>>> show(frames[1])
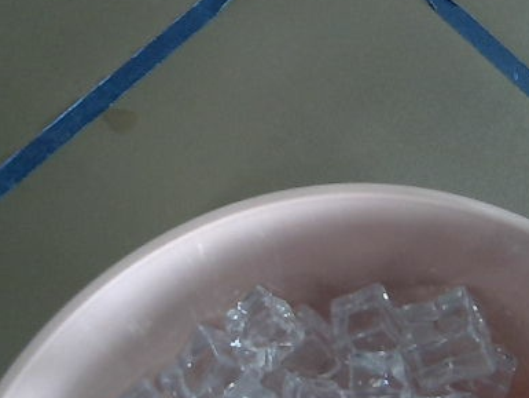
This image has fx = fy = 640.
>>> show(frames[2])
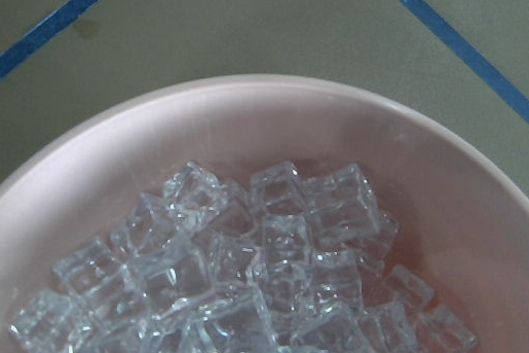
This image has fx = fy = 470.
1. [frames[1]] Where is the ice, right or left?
right
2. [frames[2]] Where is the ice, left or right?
left
